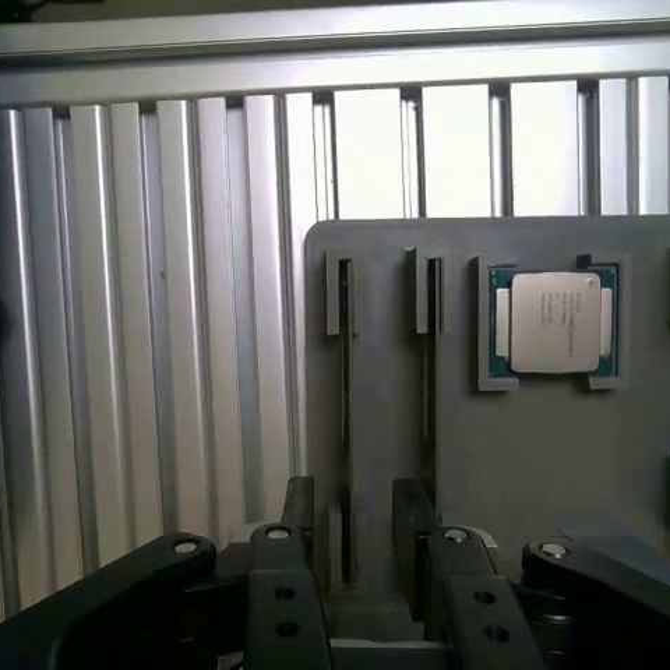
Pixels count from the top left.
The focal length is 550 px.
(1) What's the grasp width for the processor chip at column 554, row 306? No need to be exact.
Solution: 0.04 metres
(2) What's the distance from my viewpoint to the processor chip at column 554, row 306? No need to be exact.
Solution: 0.23 metres
